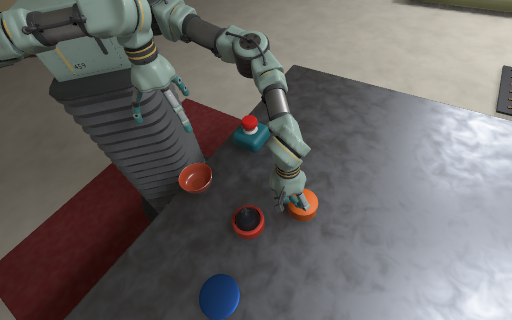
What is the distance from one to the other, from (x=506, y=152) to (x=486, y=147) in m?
0.055

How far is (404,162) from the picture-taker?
33.29 inches

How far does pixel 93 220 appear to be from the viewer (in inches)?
70.13

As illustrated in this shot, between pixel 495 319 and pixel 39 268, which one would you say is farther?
pixel 39 268

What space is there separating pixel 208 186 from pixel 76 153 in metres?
1.997

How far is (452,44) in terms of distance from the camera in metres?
2.681

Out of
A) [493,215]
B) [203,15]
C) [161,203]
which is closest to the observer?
[493,215]

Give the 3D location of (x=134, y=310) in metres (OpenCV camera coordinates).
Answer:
(-0.313, 0.388, 0.651)

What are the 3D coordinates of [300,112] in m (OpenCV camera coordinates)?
(0.183, -0.196, 1.040)

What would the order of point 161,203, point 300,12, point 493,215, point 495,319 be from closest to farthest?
point 495,319 → point 493,215 → point 161,203 → point 300,12

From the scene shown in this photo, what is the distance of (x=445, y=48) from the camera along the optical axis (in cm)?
265.0

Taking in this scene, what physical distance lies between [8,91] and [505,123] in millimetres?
4353

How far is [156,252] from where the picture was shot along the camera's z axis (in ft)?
2.422

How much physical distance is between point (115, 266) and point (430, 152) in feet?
3.480

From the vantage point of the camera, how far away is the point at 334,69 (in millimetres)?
2610

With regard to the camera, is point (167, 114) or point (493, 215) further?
point (167, 114)

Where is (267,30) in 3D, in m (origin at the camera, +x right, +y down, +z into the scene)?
(0.148, -1.669, 3.252)

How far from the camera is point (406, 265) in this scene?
655 mm

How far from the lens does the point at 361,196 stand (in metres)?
0.785

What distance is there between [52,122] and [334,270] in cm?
298.0

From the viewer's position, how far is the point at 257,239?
0.733 meters

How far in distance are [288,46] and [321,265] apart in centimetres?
281.3

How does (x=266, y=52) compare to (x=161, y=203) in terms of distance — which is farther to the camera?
(x=161, y=203)
